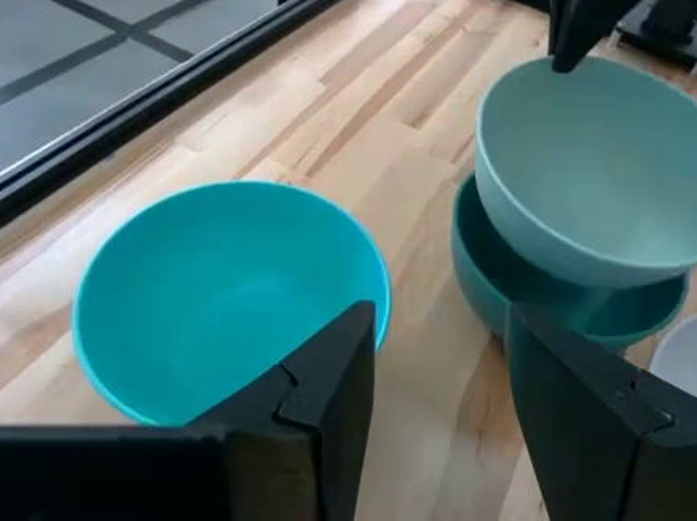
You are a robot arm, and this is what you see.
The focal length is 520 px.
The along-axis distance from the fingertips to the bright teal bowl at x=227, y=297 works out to 18.5 centimeters.
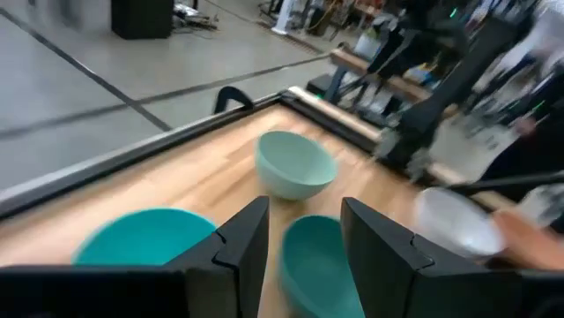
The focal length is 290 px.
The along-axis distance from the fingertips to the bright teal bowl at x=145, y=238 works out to 16.5 centimeters.
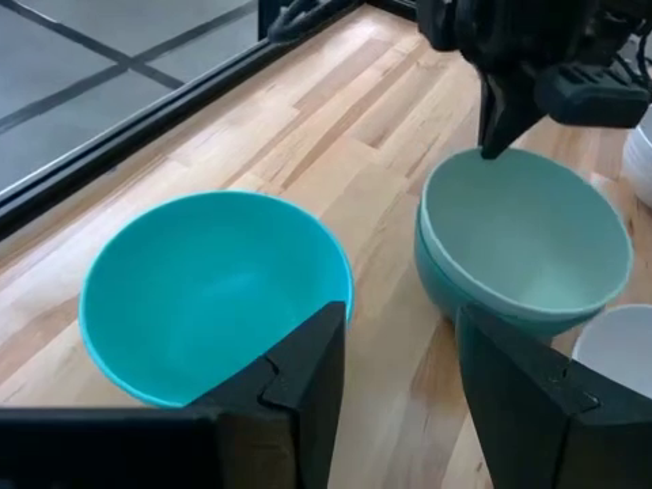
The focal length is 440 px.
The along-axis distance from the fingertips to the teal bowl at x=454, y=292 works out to 16.7 centimeters.
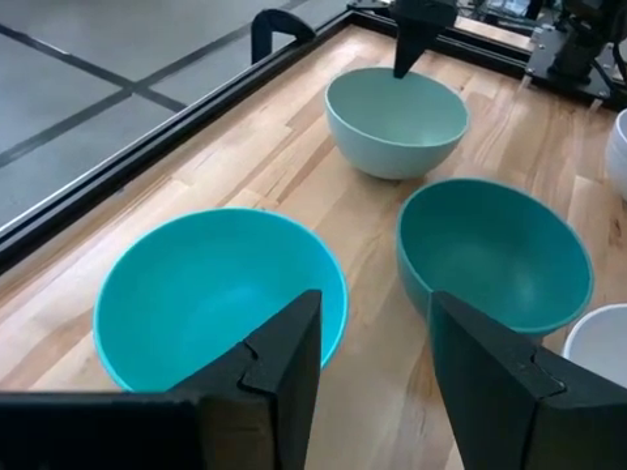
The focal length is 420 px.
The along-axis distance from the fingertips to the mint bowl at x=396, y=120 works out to 41.9 centimeters.
